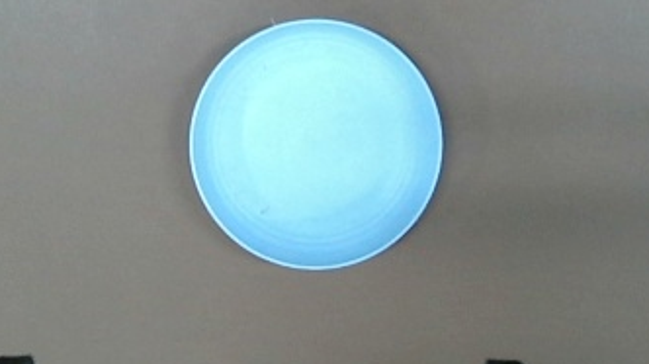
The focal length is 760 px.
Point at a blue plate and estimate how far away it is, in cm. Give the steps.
Pixel: (315, 147)
Opposite edges: (190, 144), (440, 144)
Size in the image = 440 - 190 = 250 px
Actual size ~ 19.8 cm
Distance = focal length * actual size / size in the image = 760 * 19.8 / 250 = 60.2 cm
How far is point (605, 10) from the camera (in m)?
0.613
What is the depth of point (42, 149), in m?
0.621
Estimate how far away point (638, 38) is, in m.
0.615
